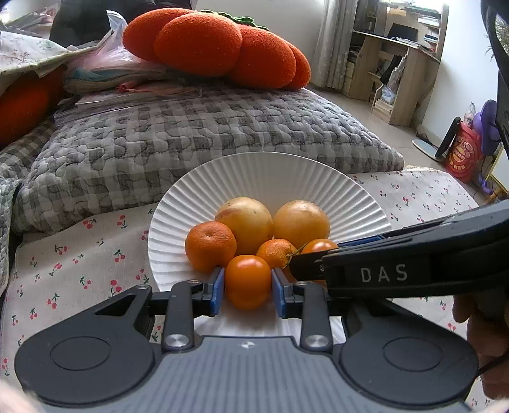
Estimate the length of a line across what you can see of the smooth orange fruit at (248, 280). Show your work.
Actual span ≈ 3.7 cm
Edges: (248, 254), (248, 310)
Apparent span = 310 - 254 = 56 px
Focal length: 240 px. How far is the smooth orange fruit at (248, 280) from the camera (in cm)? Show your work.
Depth = focal length * actual span / apparent span = 240 * 3.7 / 56 = 15.9 cm
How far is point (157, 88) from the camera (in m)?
0.33
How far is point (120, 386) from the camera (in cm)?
4.0
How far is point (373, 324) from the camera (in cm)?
6.2
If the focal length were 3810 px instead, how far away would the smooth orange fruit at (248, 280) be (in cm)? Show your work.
Depth = focal length * actual span / apparent span = 3810 * 3.7 / 56 = 251.7 cm
